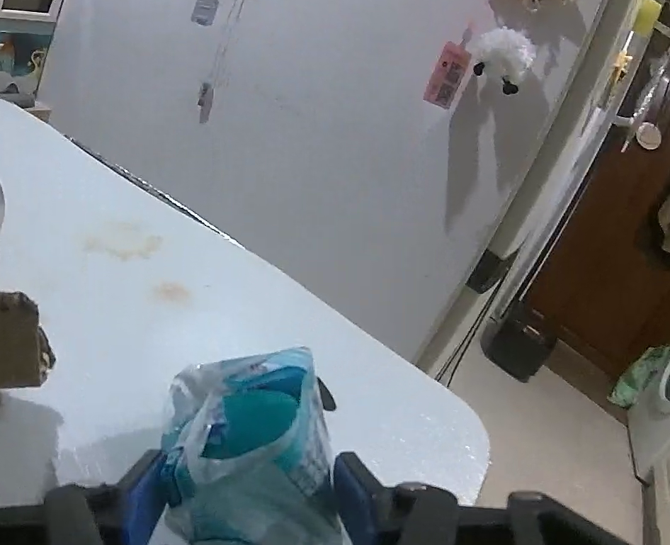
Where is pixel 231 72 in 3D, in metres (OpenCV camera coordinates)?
(-0.183, -0.382, 0.937)

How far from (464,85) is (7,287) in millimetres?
712

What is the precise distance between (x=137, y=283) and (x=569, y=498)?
1797 millimetres

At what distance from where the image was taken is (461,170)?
2.640ft

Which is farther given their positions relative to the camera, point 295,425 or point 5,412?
point 5,412

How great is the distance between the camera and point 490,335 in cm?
230.2

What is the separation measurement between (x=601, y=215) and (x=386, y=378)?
2.630 m

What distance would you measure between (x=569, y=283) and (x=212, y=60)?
2315mm

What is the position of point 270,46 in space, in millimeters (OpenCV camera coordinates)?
(-103, -412, 891)

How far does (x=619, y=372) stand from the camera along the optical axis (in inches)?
102.86

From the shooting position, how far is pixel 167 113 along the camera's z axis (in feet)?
3.338

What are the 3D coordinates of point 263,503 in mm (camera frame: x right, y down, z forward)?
(-16, 53, 113)

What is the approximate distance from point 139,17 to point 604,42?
2.974 feet

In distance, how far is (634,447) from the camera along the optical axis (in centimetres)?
211.4

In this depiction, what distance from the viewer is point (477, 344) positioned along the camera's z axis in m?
2.304

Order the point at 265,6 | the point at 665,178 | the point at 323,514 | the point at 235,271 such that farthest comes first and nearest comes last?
the point at 665,178 > the point at 265,6 > the point at 235,271 > the point at 323,514

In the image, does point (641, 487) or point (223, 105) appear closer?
point (223, 105)

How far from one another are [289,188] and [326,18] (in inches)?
12.38

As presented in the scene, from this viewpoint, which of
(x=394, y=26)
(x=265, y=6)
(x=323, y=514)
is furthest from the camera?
(x=265, y=6)

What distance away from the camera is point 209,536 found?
116 mm

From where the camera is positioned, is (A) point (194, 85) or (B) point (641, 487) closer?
(A) point (194, 85)

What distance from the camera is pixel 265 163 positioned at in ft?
3.113

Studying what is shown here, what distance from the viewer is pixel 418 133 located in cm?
81.9
